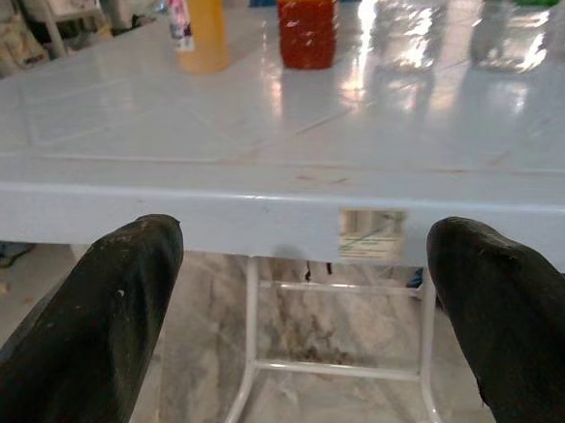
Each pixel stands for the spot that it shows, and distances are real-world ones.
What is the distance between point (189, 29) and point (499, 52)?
28.1 cm

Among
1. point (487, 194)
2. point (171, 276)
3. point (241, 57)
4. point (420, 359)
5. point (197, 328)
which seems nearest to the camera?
point (171, 276)

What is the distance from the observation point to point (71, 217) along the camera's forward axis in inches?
8.65

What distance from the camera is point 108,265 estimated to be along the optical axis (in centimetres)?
6.9

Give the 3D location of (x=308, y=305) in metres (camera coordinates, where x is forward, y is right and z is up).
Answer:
(1.095, 0.073, -0.262)

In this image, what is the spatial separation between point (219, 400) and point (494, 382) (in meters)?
0.953

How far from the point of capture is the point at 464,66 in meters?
0.362

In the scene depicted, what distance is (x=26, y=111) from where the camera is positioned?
0.350m

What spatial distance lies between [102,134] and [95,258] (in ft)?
0.822

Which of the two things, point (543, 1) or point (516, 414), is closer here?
point (516, 414)

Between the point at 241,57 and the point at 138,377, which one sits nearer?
the point at 138,377

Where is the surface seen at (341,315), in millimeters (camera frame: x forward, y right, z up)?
(1064, 160, -281)

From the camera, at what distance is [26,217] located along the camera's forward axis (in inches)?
8.83

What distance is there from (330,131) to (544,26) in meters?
0.209

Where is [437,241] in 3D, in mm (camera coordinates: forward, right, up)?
(96, 38, -7)

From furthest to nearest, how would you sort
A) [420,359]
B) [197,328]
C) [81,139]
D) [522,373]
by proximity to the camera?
[197,328] > [420,359] > [81,139] > [522,373]

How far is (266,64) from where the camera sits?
433mm

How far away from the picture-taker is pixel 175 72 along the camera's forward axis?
0.430 m

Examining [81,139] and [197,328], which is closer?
[81,139]

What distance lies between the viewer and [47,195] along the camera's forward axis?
8.62 inches

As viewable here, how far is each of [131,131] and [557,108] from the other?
1.003ft

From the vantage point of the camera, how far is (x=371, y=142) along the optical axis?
25.0 cm

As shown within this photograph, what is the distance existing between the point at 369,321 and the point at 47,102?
0.904 metres
